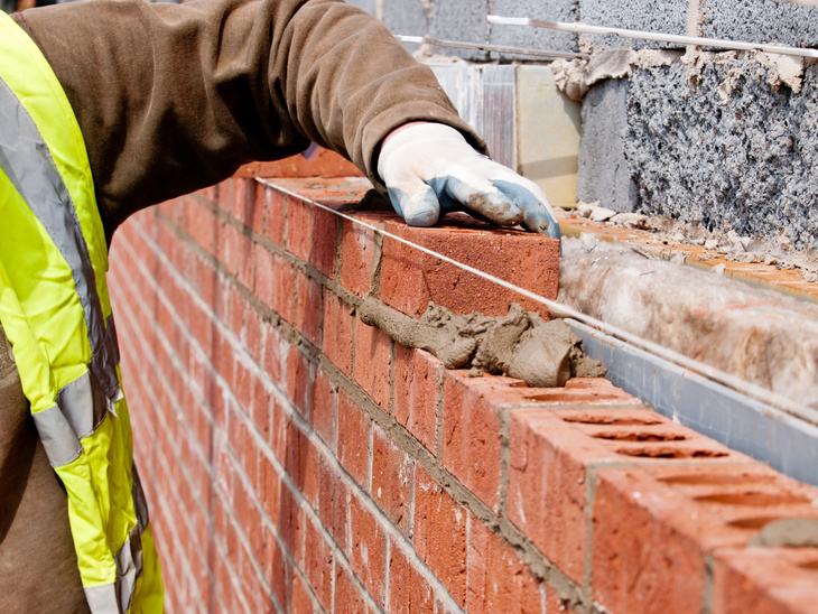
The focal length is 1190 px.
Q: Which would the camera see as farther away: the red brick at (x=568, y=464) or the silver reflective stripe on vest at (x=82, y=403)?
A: The farther one is the silver reflective stripe on vest.
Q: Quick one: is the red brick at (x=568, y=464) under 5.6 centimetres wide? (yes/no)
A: no
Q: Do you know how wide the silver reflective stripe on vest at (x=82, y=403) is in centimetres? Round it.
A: Maybe 5 centimetres.
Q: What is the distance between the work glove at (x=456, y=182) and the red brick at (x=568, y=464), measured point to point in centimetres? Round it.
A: I get 30 centimetres.
